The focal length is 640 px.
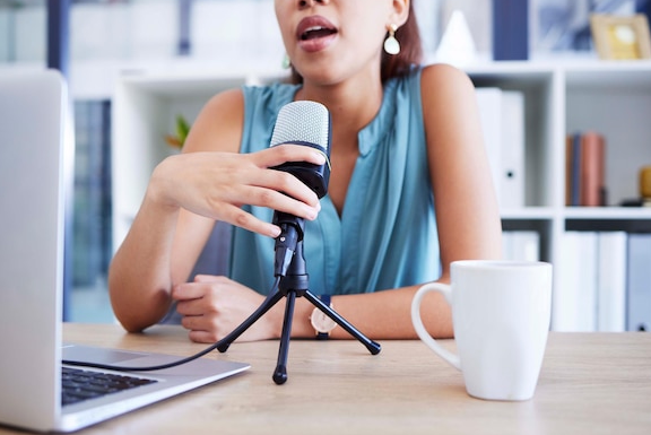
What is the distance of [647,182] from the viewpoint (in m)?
2.23

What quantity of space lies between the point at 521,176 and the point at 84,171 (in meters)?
2.31

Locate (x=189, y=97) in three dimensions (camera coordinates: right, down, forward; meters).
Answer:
(-0.56, -0.49, 2.64)

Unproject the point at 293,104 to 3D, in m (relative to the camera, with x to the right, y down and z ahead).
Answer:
(-0.04, -0.14, 0.80)

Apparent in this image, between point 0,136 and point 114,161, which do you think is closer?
point 0,136

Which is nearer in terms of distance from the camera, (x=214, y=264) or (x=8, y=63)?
(x=214, y=264)

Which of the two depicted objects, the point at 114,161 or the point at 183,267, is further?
the point at 114,161

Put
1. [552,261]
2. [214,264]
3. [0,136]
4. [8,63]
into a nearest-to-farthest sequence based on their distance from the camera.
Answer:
[0,136], [214,264], [552,261], [8,63]

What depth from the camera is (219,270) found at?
1352 millimetres

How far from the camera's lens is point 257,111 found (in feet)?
4.77

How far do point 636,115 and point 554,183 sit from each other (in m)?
0.57

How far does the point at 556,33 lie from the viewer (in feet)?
9.27

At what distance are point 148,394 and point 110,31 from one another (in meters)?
3.29

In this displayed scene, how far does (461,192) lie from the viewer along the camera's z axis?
1155 millimetres

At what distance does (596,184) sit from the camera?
7.14 feet

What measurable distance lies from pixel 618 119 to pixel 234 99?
162 centimetres

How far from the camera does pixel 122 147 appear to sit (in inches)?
92.3

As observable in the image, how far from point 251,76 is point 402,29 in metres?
0.88

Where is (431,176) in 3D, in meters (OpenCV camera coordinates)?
(0.22, -0.09, 1.35)

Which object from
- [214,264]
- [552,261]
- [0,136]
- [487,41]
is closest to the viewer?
[0,136]

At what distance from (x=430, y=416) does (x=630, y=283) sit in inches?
68.9

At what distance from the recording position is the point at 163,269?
1.07 metres

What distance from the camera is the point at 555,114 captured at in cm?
211
